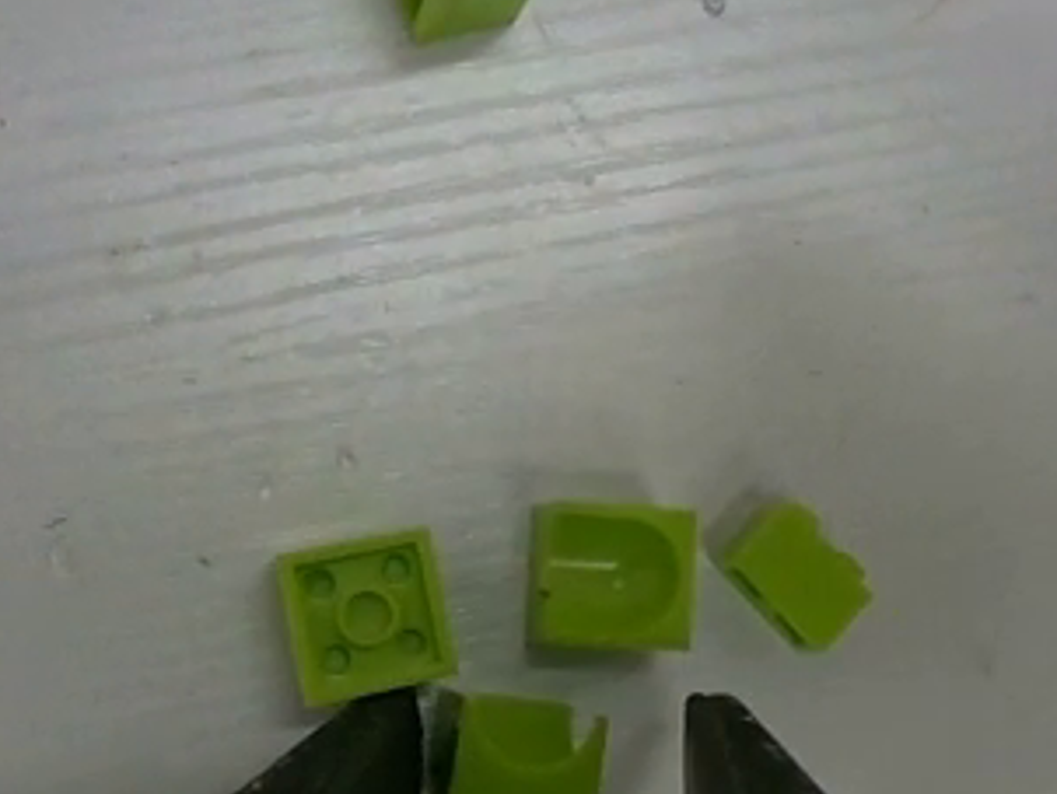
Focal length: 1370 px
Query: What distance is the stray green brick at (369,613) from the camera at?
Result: about 15 centimeters
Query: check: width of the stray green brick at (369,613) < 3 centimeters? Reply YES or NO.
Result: YES
